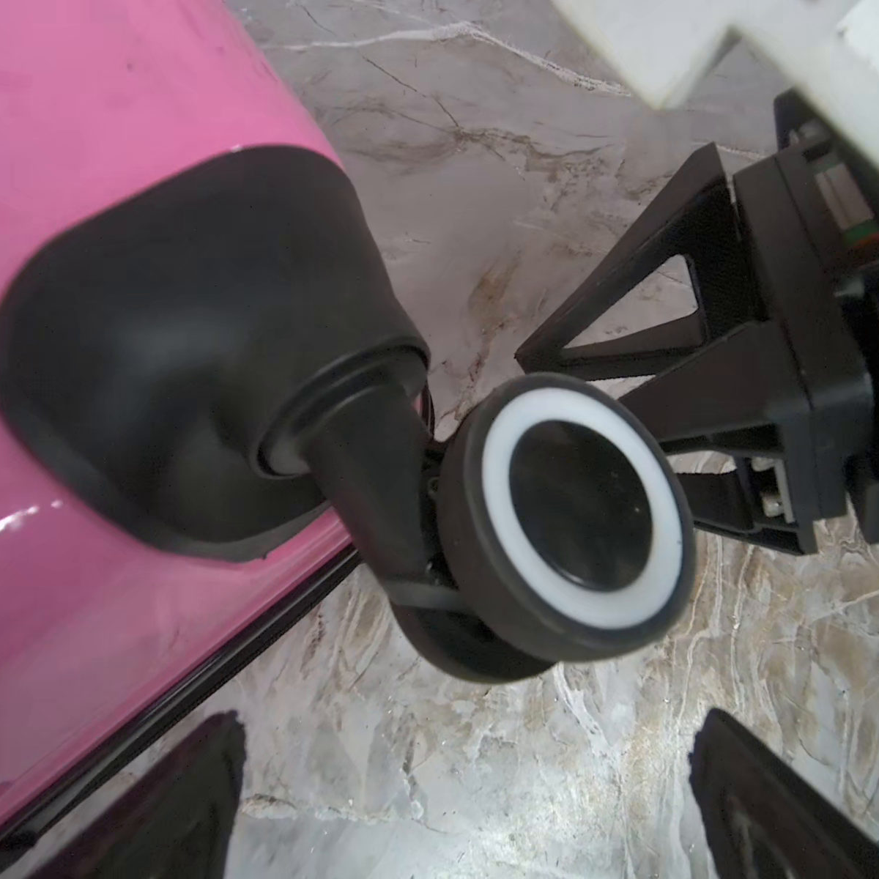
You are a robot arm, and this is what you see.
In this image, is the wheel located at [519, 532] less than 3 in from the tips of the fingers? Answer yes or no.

Yes

